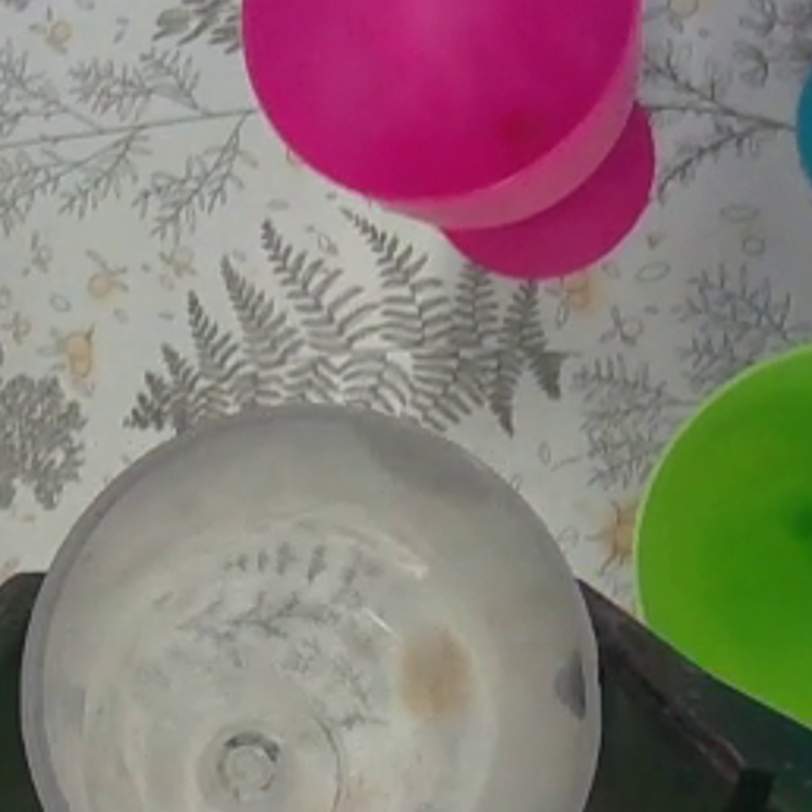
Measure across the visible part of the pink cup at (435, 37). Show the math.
True span ≈ 8.3 cm
Edge pixels: (244, 44), (640, 31)
Span in the image = √((640 - 244)² + (44 - 31)²) = 396 px
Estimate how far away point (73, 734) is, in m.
0.117
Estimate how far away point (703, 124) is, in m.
0.392
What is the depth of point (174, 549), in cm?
12.1
